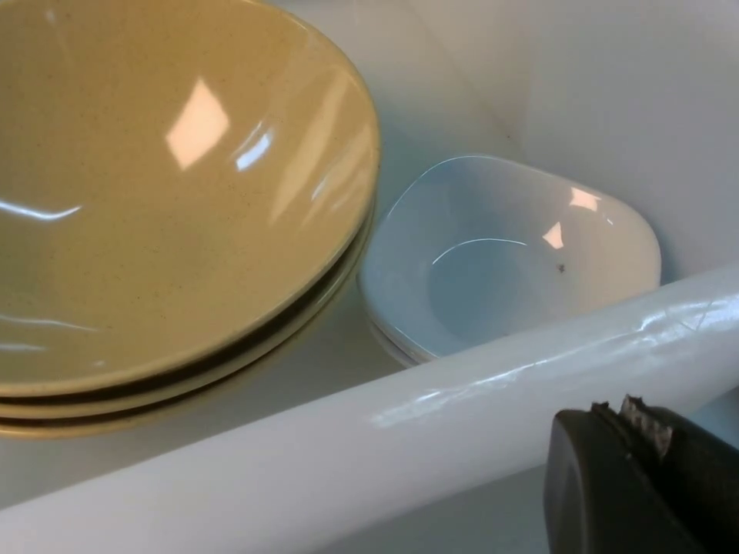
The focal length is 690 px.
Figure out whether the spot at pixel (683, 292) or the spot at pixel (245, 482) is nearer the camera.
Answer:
the spot at pixel (245, 482)
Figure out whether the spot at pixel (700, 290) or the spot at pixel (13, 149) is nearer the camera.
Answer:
the spot at pixel (700, 290)
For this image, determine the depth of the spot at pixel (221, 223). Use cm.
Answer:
32.6 cm
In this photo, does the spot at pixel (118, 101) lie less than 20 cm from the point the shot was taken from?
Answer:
nope
